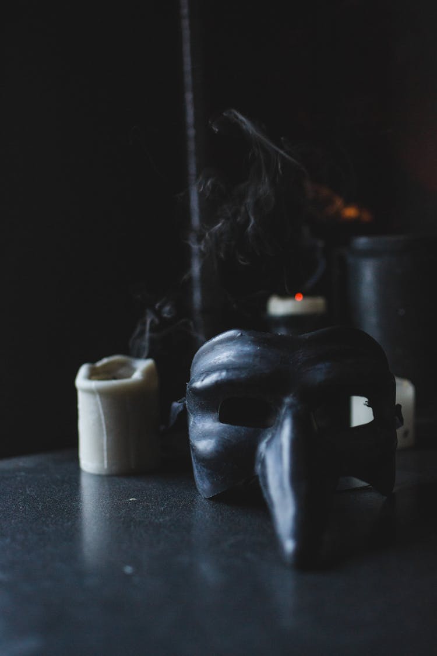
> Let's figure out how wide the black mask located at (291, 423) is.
About 17.6 cm.
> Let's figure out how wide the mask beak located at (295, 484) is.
About 5.7 cm.
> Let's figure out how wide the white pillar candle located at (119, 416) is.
About 7.2 cm.
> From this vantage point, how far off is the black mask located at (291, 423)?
About 84.3 cm.
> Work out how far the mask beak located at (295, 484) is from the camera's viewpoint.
About 81.0 cm.
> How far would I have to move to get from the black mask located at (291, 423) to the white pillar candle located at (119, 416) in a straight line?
About 19.6 cm.
